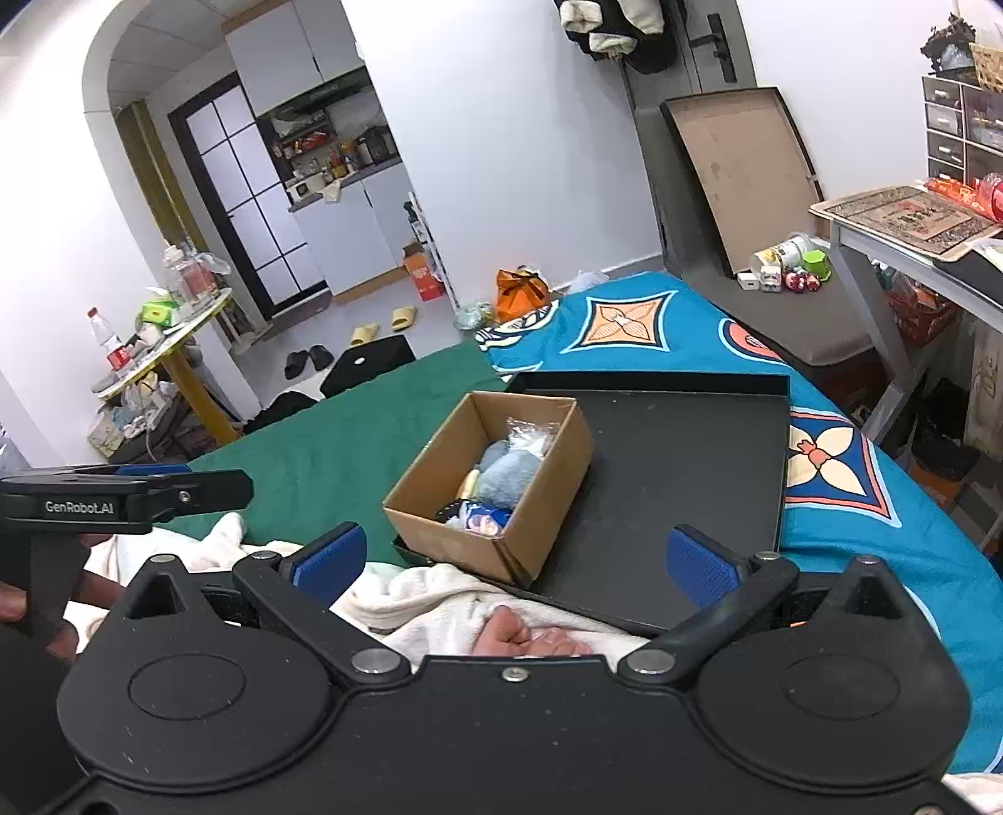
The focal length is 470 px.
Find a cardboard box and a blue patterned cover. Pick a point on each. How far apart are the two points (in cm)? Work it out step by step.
Cardboard box: at (513, 558), depth ≈ 41.2 cm
Blue patterned cover: at (851, 502), depth ≈ 38.7 cm
Offset in the image plane ≈ 35.2 cm
Depth offset = 41.2 - 38.7 = 2.5 cm
Straight-line distance = √(offset in the image plane² + depth offset²) = √(35.2² + 2.5²) = 35.3 cm
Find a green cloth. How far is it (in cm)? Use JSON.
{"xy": [321, 468], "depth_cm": 75.2}
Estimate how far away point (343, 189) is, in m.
2.46
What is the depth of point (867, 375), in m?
0.72
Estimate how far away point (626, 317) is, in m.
0.80
